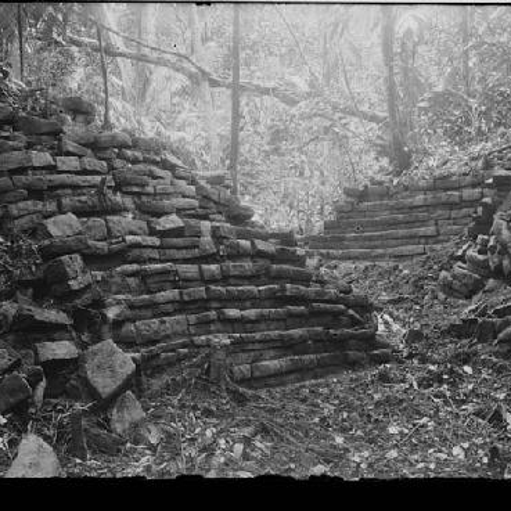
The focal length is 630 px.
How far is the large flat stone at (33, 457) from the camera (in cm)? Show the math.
Opposite edges: (5, 471), (62, 471)
Physical span ≈ 37.5 cm
Span in pixels = 62 − 5 = 57 px
Distance from the camera = focal length × physical span / span in pixels = 630 × 37.5 / 57 = 414.5 cm
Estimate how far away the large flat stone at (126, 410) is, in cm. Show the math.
Opposite edges: (109, 428), (140, 402)
Physical span ≈ 28.8 cm
Span in pixels = √((140 − 109)² + (428 − 402)²) = 40 px
Distance from the camera = focal length × physical span / span in pixels = 630 × 28.8 / 40 = 453.6 cm
